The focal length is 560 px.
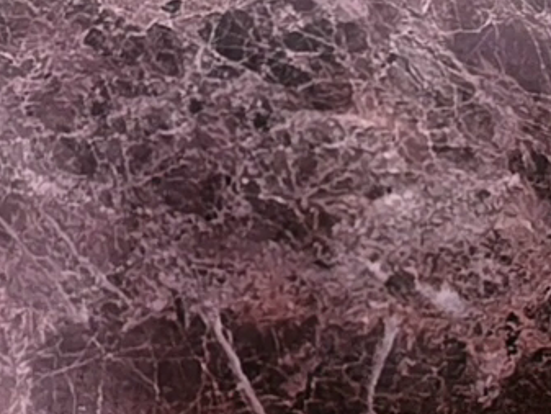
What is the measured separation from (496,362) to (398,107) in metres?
0.073

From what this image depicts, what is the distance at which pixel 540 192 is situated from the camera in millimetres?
144

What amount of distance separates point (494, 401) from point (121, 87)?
12.7 centimetres

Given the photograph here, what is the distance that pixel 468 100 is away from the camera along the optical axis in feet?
0.467

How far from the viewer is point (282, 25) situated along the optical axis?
0.137 metres

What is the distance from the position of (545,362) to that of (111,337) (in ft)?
0.379

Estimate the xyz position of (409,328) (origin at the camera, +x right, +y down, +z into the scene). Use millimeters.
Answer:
(33, 31, 137)

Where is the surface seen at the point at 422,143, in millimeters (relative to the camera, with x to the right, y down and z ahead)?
(38, -16, 140)

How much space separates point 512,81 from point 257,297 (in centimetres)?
9.1

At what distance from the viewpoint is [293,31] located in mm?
138

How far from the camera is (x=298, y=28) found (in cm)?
13.8

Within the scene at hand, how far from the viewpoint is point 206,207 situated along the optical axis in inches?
5.23

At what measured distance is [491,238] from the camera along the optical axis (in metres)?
0.141

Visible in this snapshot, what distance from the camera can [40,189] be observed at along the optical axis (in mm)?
128

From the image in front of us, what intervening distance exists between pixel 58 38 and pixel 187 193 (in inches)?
2.03

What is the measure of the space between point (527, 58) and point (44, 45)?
13.1 cm

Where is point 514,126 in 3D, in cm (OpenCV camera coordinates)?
(6.5, -2.2, 14.4)

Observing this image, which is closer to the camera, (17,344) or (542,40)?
(17,344)

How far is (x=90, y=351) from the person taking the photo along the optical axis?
0.128 metres
